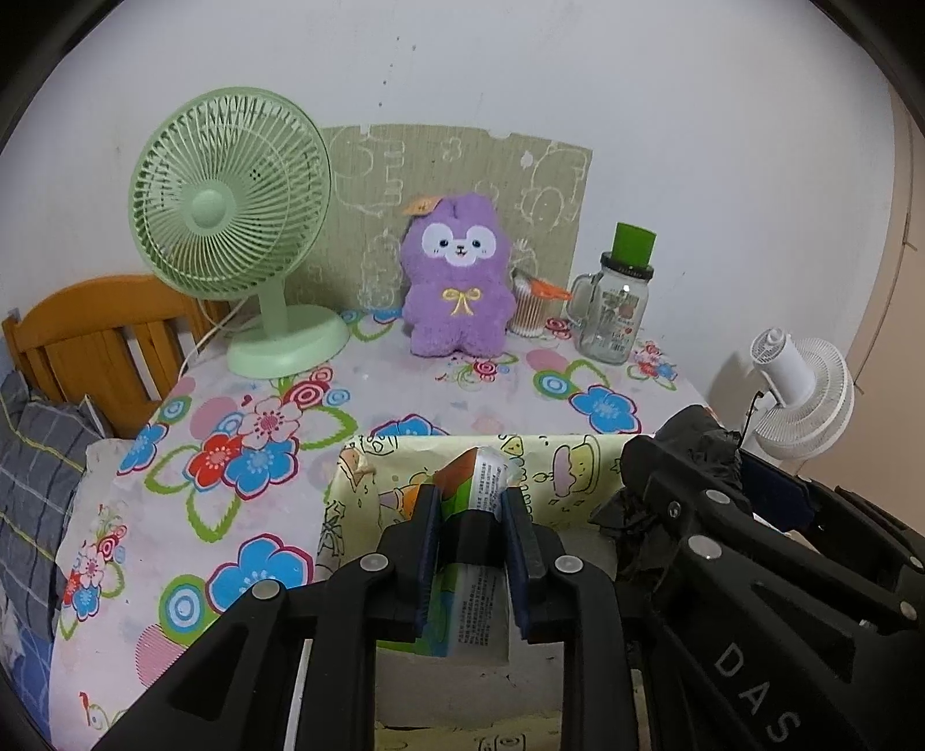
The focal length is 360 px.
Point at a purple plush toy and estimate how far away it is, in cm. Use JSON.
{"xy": [454, 251], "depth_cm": 39.4}
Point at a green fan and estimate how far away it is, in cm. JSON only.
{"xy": [229, 196], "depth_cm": 20.9}
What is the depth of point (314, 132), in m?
0.22
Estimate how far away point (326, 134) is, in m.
0.35
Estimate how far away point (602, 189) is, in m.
0.44
